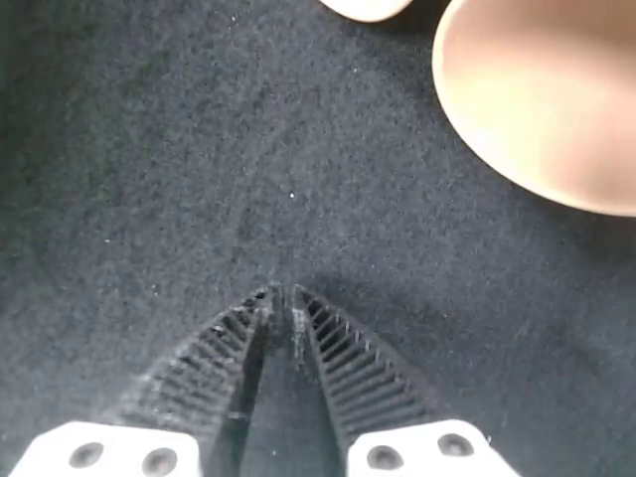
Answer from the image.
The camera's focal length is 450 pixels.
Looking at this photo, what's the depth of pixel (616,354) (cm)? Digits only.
13.8
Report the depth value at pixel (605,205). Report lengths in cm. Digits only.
12.2
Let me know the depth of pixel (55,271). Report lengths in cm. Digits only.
13.1
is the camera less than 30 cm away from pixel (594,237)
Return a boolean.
True
